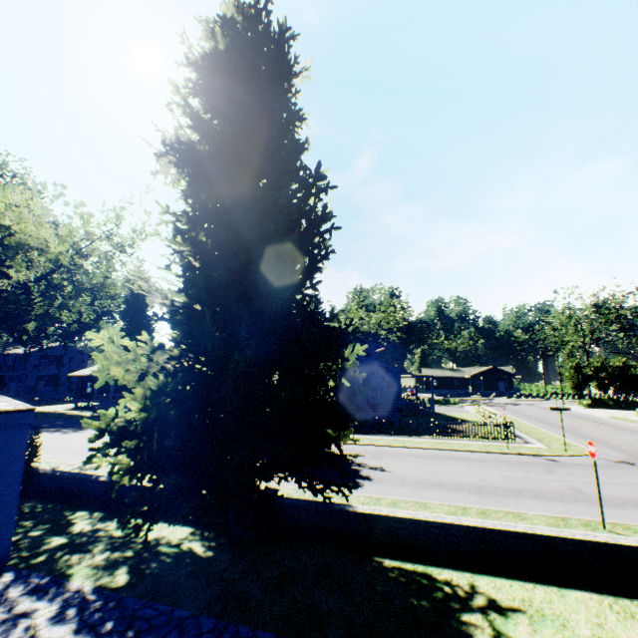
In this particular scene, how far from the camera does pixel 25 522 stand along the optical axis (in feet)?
30.7

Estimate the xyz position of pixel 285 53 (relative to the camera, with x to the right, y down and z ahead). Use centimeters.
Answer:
(-100, -795, 955)

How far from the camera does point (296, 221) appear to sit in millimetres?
9250

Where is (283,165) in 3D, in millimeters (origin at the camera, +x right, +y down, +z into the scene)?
(-917, -3965, 8266)

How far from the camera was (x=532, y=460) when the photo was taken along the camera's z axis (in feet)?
54.1

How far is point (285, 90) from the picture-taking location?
33.7ft

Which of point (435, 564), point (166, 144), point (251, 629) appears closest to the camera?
point (251, 629)

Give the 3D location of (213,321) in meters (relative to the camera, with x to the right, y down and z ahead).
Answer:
(-2.71, 0.06, 8.22)

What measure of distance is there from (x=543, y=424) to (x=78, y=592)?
34235mm

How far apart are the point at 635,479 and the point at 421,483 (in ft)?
29.6

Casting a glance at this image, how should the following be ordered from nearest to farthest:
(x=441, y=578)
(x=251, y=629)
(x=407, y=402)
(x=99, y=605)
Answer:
(x=251, y=629) → (x=99, y=605) → (x=441, y=578) → (x=407, y=402)

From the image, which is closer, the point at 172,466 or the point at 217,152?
the point at 172,466

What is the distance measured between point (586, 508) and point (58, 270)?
92.0 feet

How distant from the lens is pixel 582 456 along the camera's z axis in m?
17.2

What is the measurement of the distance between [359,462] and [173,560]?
10.3 metres

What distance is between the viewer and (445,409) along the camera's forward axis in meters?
42.6

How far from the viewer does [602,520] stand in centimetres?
877

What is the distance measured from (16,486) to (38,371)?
61495 mm

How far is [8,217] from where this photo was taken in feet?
57.1

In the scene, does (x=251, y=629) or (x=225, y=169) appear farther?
(x=225, y=169)

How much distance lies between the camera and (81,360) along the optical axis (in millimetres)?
60781

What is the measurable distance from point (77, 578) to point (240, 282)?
724 centimetres

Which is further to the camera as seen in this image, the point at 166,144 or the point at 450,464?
the point at 450,464
